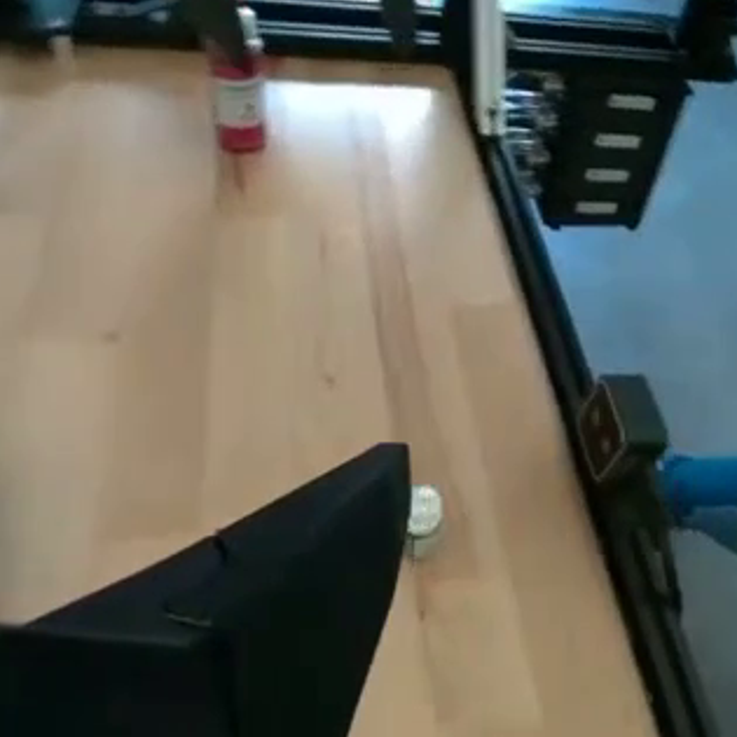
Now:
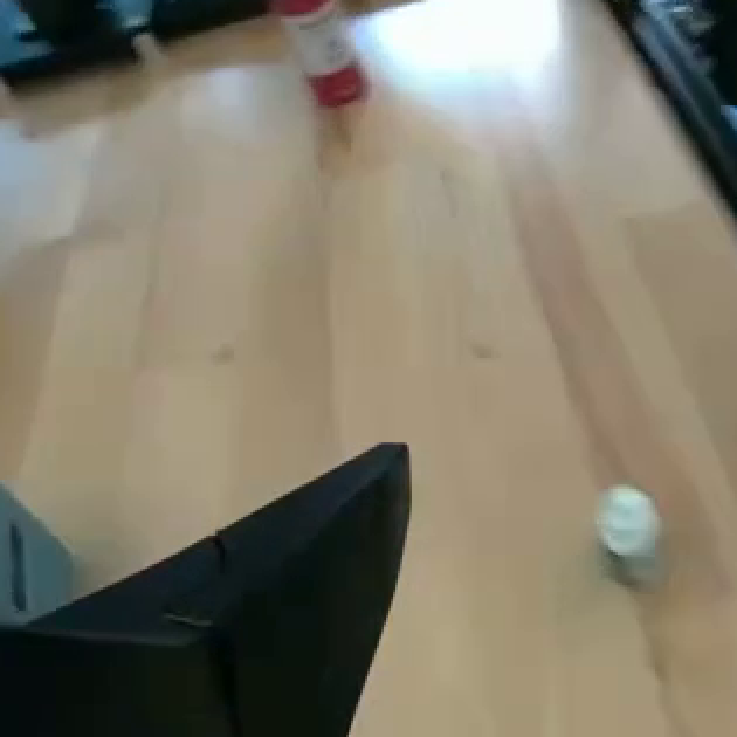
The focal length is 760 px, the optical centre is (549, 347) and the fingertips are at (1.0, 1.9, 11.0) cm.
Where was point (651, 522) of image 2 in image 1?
[438, 513]
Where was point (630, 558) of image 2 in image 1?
[419, 537]
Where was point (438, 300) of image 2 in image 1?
[301, 334]
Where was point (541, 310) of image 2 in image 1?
[380, 358]
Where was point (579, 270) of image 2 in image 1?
[412, 334]
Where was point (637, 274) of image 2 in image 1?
[454, 347]
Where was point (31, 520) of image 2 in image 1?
out of view
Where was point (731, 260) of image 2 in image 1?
[522, 352]
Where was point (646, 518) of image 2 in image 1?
[436, 509]
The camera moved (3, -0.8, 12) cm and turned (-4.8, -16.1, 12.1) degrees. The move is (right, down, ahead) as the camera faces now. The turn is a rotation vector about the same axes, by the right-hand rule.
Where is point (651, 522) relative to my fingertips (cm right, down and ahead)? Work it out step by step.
In image 1: (438, 513)
Lens distortion: small
With the camera's turn undone = (438, 513) rotated by (4.8, 16.1, -12.1) degrees = (682, 445)
Shift in y = 445 - 522 = -77 px
Pixels from centre = 445 - 347 = 98 px
Depth = (focal length · move down - pixels from centre · move ahead) / shift = (760 · (-0.8) - 98 · 12) / (-77) = (-608 - 1176) / (-77) = -1784 / (-77) = 23.2 cm
Right of the camera = (x - centre x) · depth / focal length = (651 - 549) · 23.2 / 760 = 3.1 cm
Down from the camera = (y - centre y) · depth / focal length = (522 - 347) · 23.2 / 760 = 5.3 cm
Offset = (right, down, depth) - fingertips = (3.1, 5.3, 23.2) - (1.0, 1.9, 11.0) = (2.1, 3.4, 12.2) cm
Between the fingers? no
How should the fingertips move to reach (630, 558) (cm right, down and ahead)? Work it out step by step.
In image 1: (419, 537)
Lens distortion: small
With the camera's turn undone = (419, 537) rotated by (4.8, 16.1, -12.1) degrees = (668, 471)
Shift in y = 471 - 558 = -87 px
Pixels from centre = 471 - 347 = 124 px
Depth = (focal length · move down - pixels from centre · move ahead) / shift = (760 · (-0.8) - 124 · 12) / (-87) = (-608 - 1488) / (-87) = -2096 / (-87) = 24.1 cm
Right of the camera = (x - centre x) · depth / focal length = (630 - 549) · 24.1 / 760 = 2.6 cm
Down from the camera = (y - centre y) · depth / focal length = (558 - 347) · 24.1 / 760 = 6.7 cm
Offset = (right, down, depth) - fingertips = (2.6, 6.7, 24.1) - (1.0, 1.9, 11.0) = (1.6, 4.8, 13.1) cm
Between the fingers? no
